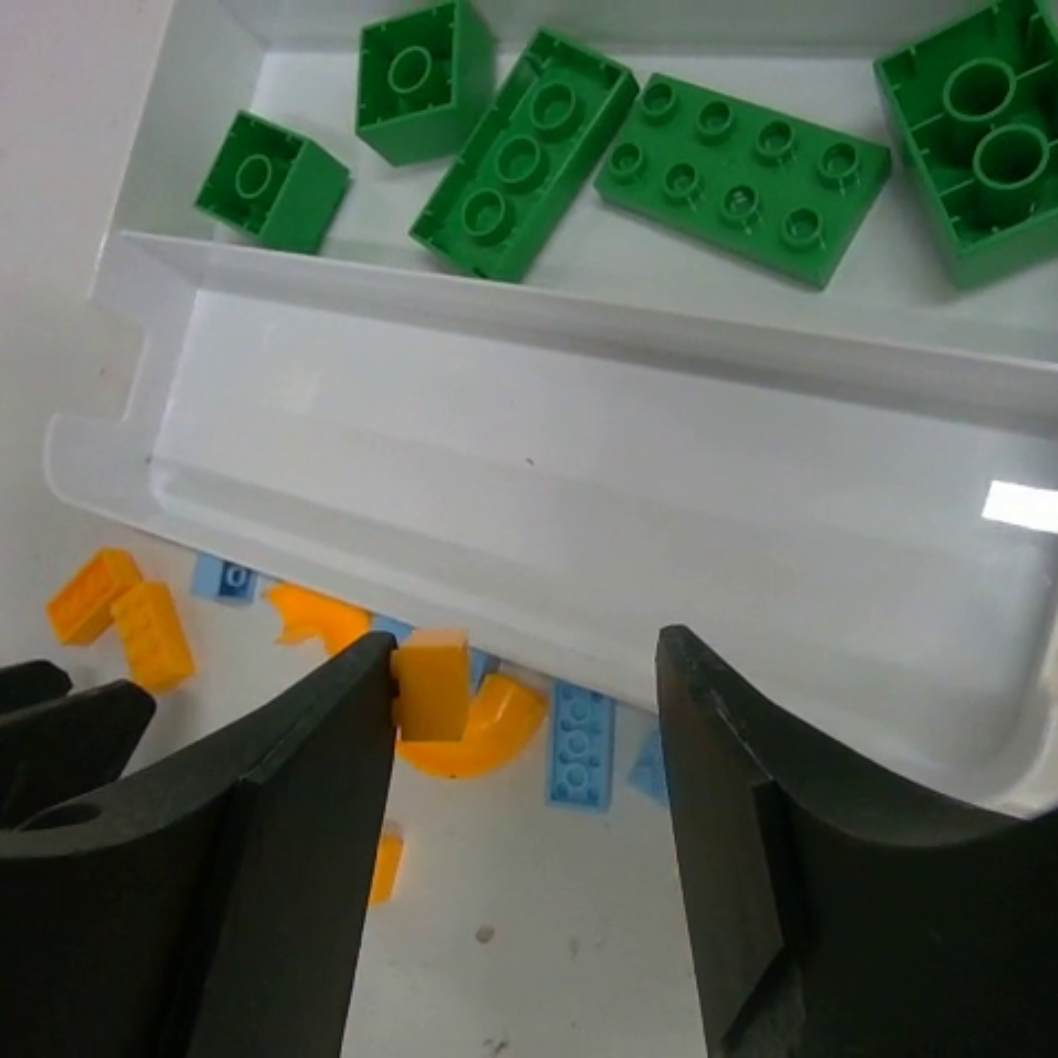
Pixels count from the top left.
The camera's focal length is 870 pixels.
Counting sideways only, which of the small orange block @ (153, 640) or the yellow brick @ (433, 660) sits farther from the right side of the frame?
the small orange block
If the yellow brick @ (433, 660) and the small orange block @ (153, 640) traded places, would the yellow brick @ (433, 660) end up to the right or left of the small orange block @ (153, 640)?
left
When painting this scene from back to front, would the small orange block @ (153, 640) be painted after the yellow brick @ (433, 660)?
no
If this were one lens of a stereo pair, which would show the larger disparity between left and right images: the light blue brick @ (585, 715) or the yellow brick @ (433, 660)?
the yellow brick
